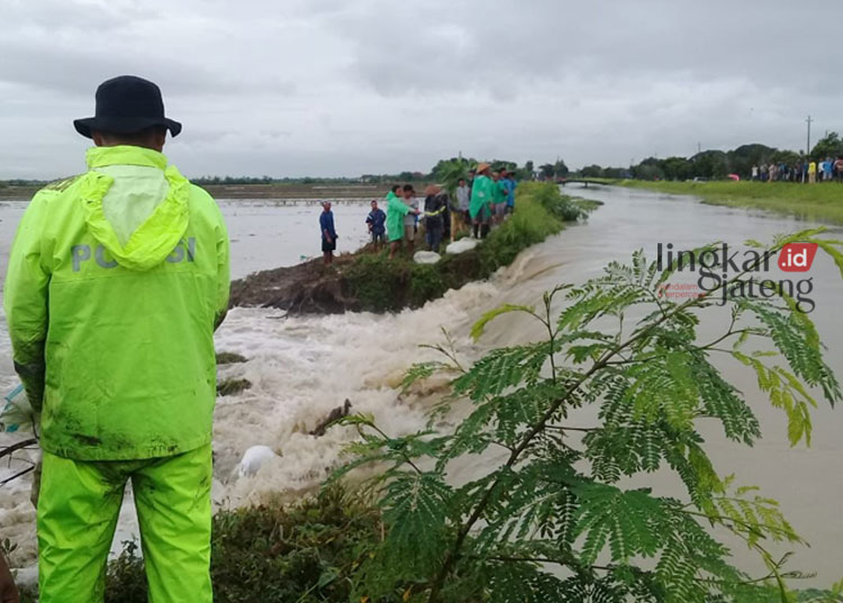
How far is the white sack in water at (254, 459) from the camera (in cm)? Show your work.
Endpoints: (236, 474), (270, 447)
Actual size ≈ 39.9 cm
Size in pixels = sqrt((270 - 236)^2 + (474 - 447)^2) = 43 px
Focal length ≈ 720 px
Distance = focal length * actual size / size in pixels = 720 * 39.9 / 43 = 668.1 cm
